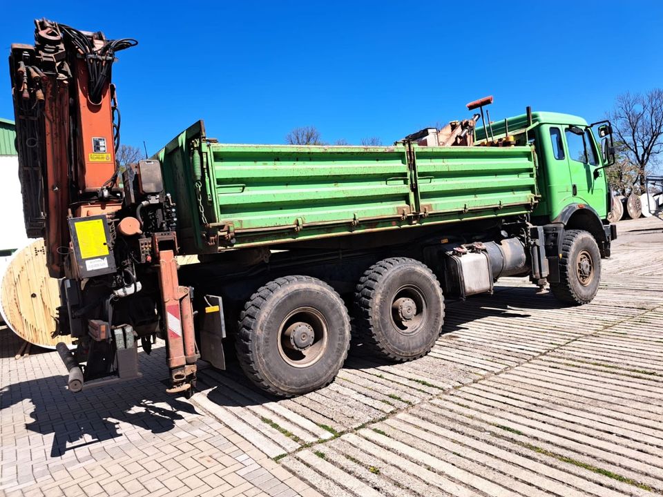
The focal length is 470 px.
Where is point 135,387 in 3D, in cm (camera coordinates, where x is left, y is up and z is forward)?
(247, -175, 594)

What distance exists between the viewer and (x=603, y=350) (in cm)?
566

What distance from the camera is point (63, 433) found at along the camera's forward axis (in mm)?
4664

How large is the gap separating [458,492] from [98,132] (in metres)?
4.36

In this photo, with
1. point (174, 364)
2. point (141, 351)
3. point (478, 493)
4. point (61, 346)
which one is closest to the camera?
point (478, 493)

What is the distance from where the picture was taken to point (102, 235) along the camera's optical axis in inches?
172

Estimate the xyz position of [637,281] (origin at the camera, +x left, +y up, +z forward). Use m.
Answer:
(-6.45, -0.71, 9.99)

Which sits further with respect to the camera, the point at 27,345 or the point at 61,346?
the point at 27,345

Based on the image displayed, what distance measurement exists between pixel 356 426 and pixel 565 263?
5.40m

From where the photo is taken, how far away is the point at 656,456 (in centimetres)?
327

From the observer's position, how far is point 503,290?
10375mm

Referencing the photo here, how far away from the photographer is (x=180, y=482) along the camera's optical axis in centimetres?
348

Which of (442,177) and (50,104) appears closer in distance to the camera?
(50,104)

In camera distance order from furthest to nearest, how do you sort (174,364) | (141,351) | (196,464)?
(141,351) → (174,364) → (196,464)

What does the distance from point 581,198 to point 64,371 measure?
29.8 ft

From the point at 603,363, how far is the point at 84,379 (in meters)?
5.54

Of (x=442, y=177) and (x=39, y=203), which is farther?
(x=442, y=177)

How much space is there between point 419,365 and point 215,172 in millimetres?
3265

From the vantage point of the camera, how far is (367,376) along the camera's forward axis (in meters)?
5.46

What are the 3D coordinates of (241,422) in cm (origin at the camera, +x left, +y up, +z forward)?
(85, -164, 447)

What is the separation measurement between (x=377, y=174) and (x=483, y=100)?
3.68 m

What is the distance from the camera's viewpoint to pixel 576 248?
8.01m

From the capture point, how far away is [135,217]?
15.2 ft
